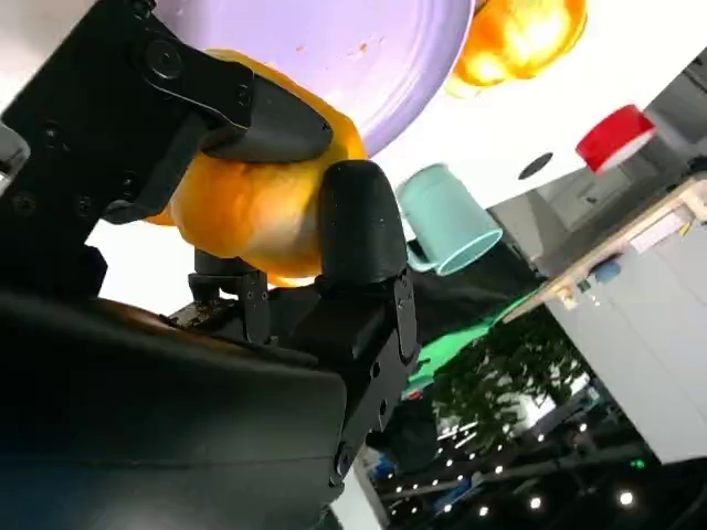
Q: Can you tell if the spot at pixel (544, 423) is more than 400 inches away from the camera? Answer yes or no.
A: no
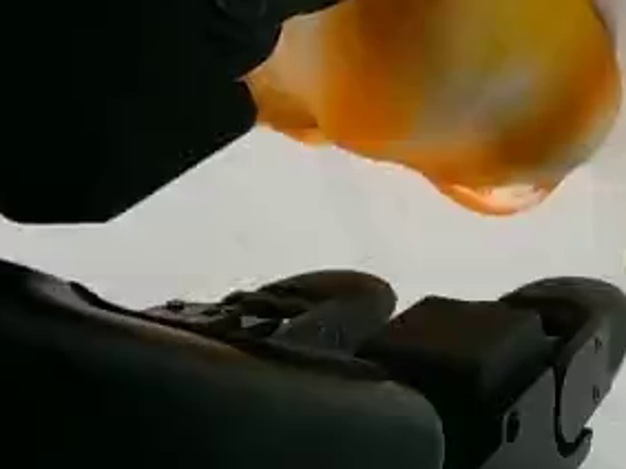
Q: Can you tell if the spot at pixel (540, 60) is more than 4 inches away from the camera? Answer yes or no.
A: yes
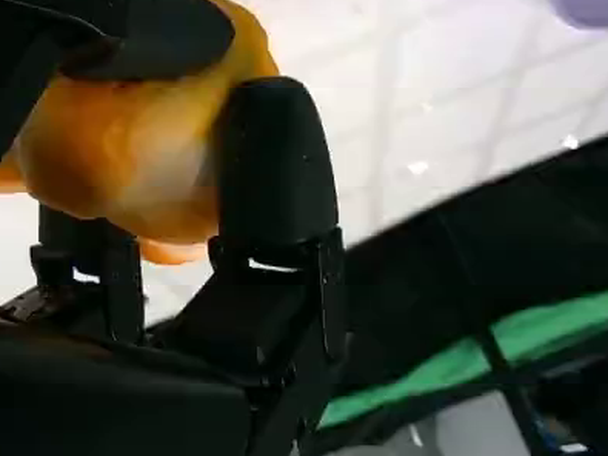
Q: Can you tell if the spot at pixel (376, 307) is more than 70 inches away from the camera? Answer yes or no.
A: no
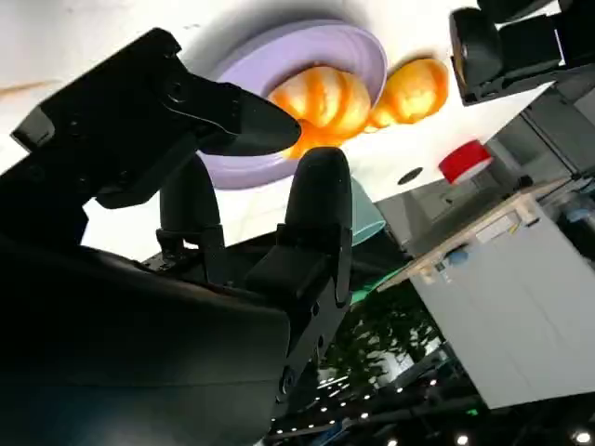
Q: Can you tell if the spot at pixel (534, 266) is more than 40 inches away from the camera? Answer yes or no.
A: yes
